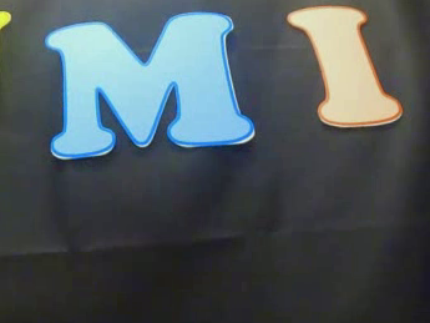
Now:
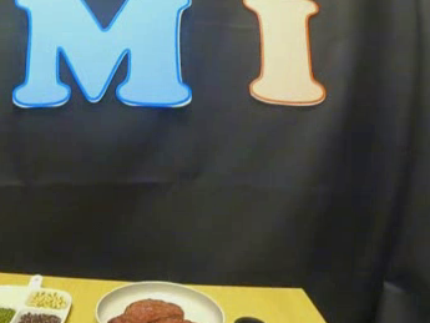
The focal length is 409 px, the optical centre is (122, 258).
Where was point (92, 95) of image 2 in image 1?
[140, 138]
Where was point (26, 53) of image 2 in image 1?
[63, 97]
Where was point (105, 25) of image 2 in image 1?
[144, 59]
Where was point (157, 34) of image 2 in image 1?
[203, 63]
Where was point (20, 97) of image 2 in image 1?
[60, 148]
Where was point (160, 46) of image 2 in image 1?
[208, 76]
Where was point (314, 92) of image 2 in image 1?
[389, 108]
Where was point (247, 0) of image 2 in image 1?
[291, 18]
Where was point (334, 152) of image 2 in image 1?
[425, 174]
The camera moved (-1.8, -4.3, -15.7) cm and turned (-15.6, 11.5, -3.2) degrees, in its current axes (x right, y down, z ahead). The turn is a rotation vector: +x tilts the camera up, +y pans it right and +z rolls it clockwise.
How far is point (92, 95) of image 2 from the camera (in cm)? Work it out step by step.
Match in image 1: (140, 138)
Lens distortion: too large to triangulate
Depth by eye ≈ 72.7 cm
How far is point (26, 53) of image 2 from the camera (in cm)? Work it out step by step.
Match in image 1: (63, 97)
Lens distortion: too large to triangulate
Depth by eye ≈ 68.9 cm
